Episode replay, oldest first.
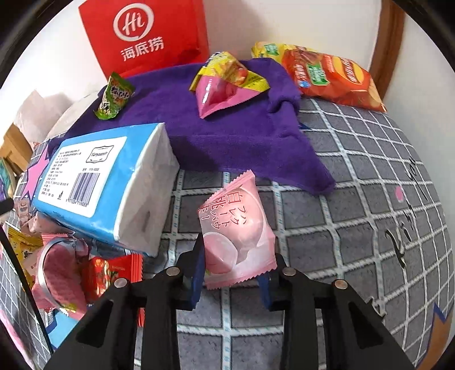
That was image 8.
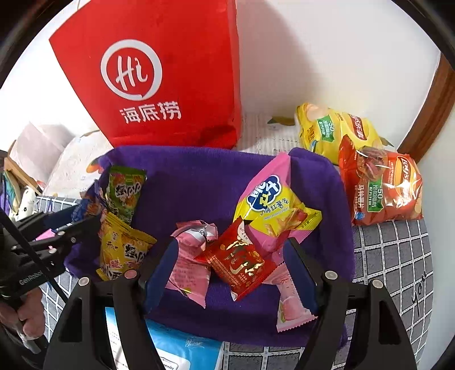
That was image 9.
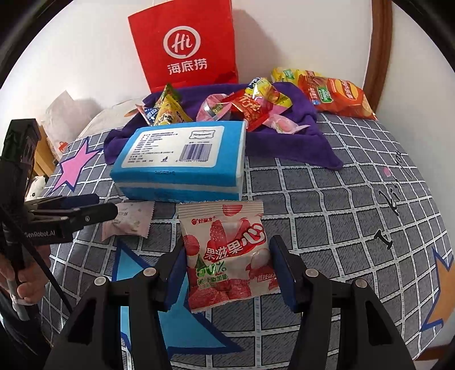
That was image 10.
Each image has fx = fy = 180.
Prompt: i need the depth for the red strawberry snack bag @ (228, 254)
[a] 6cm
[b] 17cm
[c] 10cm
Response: c

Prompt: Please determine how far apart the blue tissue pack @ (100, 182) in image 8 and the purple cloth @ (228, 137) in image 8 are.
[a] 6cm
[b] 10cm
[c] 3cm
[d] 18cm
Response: b

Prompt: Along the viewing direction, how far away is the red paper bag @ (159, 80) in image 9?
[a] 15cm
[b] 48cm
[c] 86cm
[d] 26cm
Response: a

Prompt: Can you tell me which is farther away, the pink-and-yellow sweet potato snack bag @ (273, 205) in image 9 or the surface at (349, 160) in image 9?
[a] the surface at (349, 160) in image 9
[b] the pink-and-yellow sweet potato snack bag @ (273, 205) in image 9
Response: a

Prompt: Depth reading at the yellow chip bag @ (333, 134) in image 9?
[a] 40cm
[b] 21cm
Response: b

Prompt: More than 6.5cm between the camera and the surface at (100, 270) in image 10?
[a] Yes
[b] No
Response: a

